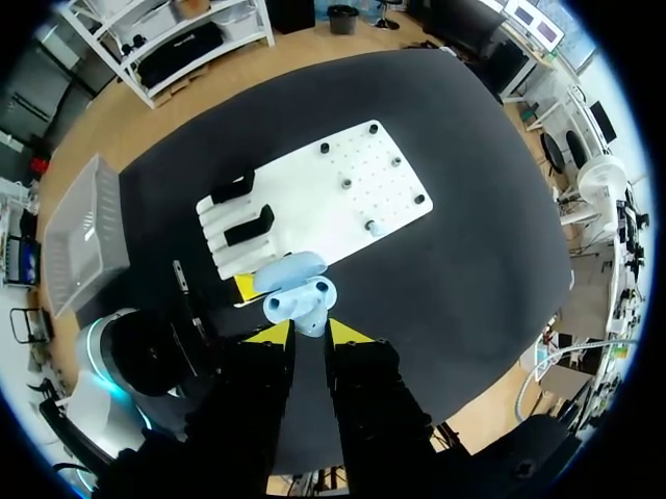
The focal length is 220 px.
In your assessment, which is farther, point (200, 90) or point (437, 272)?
point (200, 90)

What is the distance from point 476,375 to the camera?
237 millimetres

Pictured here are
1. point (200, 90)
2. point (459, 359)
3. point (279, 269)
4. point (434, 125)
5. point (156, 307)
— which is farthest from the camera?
point (200, 90)

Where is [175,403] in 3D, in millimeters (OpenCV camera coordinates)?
(-247, 277, 239)

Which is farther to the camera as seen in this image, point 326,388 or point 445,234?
point 445,234

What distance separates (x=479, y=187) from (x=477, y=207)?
0.121ft

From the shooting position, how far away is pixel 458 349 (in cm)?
24.7

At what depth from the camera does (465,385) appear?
9.30 inches

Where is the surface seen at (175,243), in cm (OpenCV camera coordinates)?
(-21.3, 0.1, 27.8)

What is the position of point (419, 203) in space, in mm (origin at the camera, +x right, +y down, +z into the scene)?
(133, -52, 267)

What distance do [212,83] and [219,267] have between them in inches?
66.94

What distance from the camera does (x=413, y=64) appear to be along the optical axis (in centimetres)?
31.7

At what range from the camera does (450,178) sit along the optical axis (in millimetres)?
281

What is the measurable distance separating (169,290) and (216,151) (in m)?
0.226

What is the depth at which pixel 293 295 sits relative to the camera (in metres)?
0.135

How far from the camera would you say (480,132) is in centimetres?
29.2

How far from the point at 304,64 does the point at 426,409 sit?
1830 mm

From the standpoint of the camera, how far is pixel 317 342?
257 mm

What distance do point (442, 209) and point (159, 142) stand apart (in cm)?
50.2

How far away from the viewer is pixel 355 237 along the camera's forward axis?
0.268 metres

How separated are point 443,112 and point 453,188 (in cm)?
15.6

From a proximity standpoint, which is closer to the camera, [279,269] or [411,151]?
[279,269]

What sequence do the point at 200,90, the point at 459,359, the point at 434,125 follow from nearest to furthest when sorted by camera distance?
the point at 459,359 → the point at 434,125 → the point at 200,90
